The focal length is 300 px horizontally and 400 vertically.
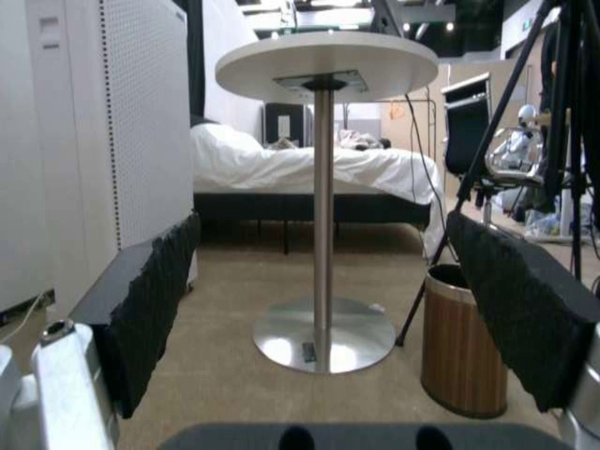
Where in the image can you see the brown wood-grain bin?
(459, 356)

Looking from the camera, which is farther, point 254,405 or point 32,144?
point 32,144

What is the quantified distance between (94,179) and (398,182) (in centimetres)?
187.7

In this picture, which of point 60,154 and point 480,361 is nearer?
point 480,361

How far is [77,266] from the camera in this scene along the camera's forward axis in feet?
3.704

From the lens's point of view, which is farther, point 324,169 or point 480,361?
point 324,169

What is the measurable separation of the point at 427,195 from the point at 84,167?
2055 millimetres

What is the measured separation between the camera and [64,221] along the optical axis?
1.116 metres

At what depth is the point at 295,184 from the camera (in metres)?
2.385

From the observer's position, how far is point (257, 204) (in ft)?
8.290

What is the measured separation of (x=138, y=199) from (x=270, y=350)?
68.5cm

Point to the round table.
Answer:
(324, 63)

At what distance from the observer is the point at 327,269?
1203 millimetres

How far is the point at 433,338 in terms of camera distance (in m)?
0.883

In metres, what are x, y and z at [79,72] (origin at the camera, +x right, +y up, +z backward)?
(-0.756, 0.396, -1.040)

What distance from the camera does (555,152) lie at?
2.739 feet

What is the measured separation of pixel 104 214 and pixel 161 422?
1.990ft

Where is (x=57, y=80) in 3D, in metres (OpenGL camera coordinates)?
(-0.844, 0.379, -1.057)

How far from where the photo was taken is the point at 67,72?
1.048m
